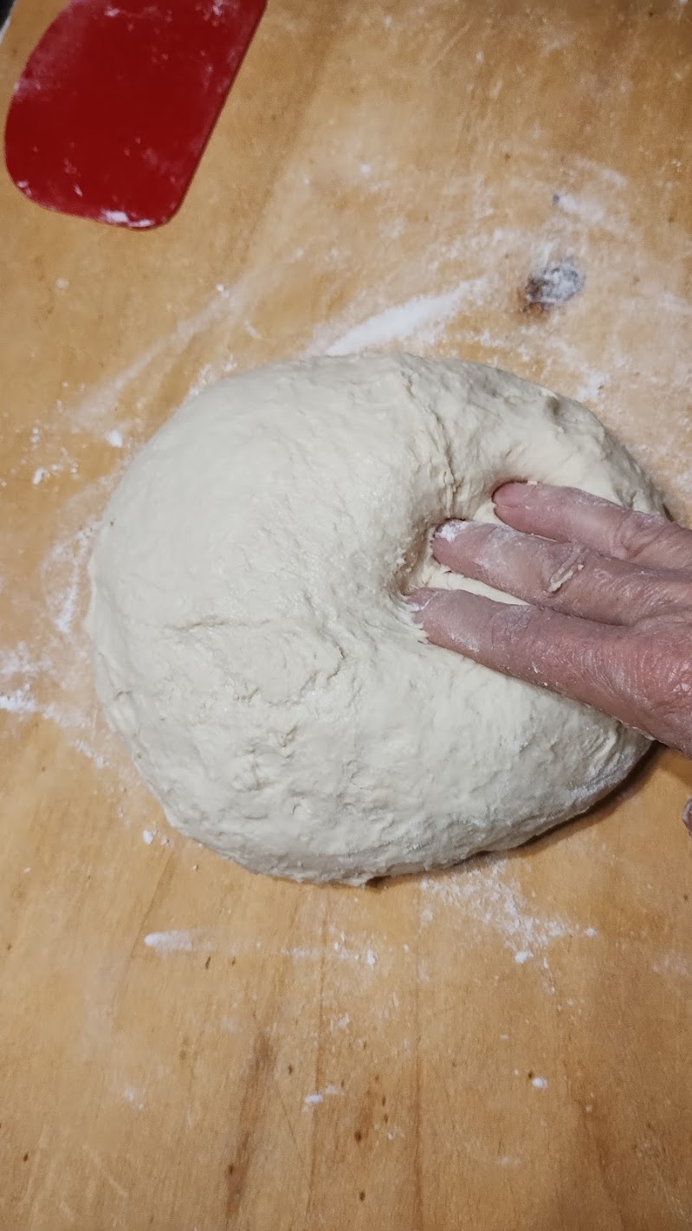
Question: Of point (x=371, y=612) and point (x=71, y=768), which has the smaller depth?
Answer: Point (x=371, y=612) is closer to the camera.

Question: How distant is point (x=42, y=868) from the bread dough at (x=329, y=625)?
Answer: Looks like 16.8 centimeters.

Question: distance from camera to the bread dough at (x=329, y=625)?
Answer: Looks like 39.7 centimeters.

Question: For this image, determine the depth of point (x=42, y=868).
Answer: Maybe 45.6 centimeters.

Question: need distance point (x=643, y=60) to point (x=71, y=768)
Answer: My estimate is 42.5 centimeters.

